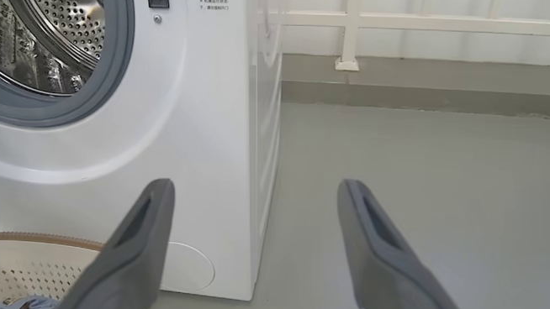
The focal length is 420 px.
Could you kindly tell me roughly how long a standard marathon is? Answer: About 42.2 kilometres
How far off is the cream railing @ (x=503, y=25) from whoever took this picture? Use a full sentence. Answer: The cream railing @ (x=503, y=25) has a depth from the camera of 109 cm.
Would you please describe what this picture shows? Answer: A gripper's two dark fingers reach over a grey floor beside a white front-loading machine with its drum visible, with a basket at the lower left and a pale railing behind.
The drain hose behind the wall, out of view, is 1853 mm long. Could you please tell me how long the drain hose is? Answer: The drain hose is 1853 mm long.
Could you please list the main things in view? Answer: Washing machine, basket, cloth, railing, gripper fingers
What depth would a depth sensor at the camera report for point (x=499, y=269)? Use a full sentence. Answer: Along the camera's viewing axis, point (x=499, y=269) is 70 cm out.
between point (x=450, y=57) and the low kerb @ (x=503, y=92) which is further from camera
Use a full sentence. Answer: Of point (x=450, y=57) and the low kerb @ (x=503, y=92), the more distant from the viewpoint is point (x=450, y=57).
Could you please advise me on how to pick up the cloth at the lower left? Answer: Pinch a loose fold of the cloth gently and lift it straight up so it doesn't snag on the basket.
